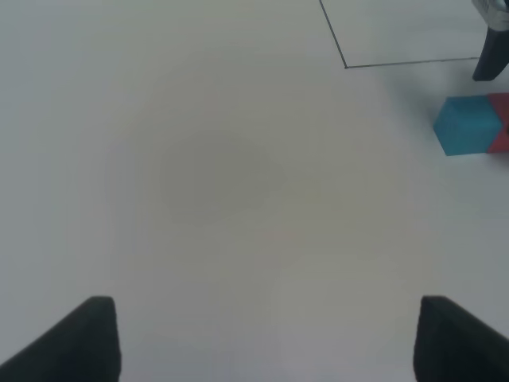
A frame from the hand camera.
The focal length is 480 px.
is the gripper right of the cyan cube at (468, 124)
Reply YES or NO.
NO
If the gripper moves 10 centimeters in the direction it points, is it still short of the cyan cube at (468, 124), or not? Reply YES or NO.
YES
